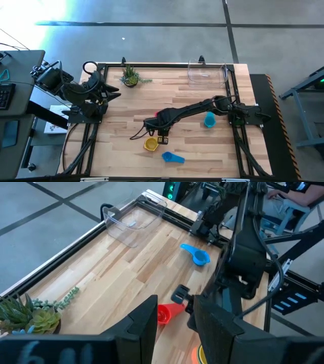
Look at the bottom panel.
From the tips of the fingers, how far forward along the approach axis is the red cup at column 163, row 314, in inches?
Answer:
Depth-wise, along the approach, the red cup at column 163, row 314 lies in front of the fingers by 13.8 in.
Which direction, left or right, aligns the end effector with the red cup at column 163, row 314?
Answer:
The red cup at column 163, row 314 is positioned to the gripper's left.
